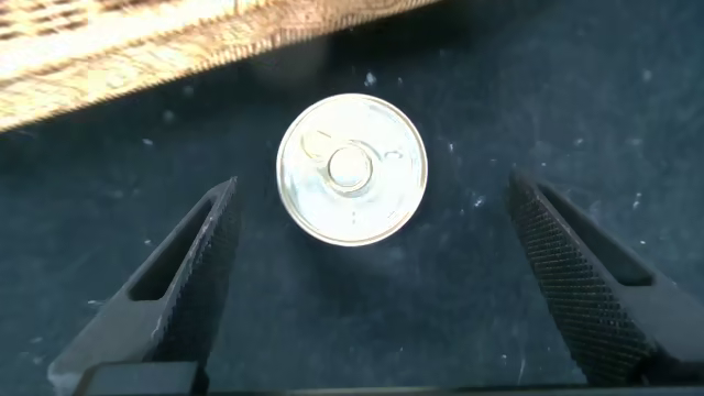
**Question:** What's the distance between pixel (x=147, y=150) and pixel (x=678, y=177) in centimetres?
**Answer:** 30.2

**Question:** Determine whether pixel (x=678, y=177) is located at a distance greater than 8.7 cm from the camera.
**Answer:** Yes.

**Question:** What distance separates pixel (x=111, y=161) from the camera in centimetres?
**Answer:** 17.5

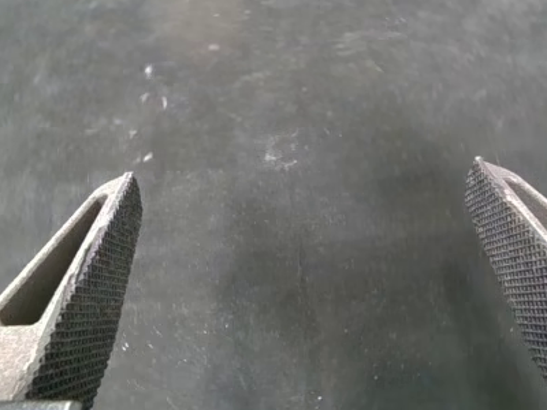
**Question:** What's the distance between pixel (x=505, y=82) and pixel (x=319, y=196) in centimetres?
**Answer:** 12.5

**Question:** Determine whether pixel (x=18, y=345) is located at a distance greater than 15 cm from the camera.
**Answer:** No.

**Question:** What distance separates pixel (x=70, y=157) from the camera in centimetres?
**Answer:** 23.4

